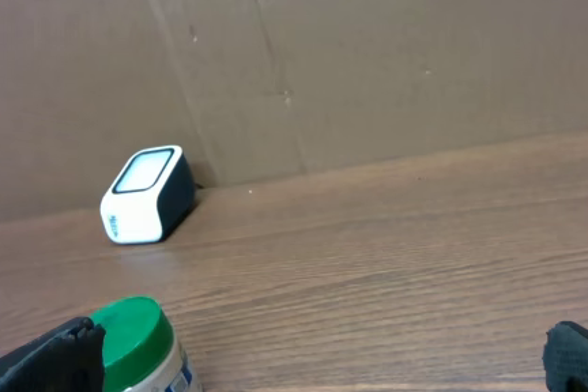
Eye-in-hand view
The forward offset of the jar from the gripper's fingertips along the gripper's axis is 5 in.
Compared with the fingertips, the jar sits off to the side by 5 in left.
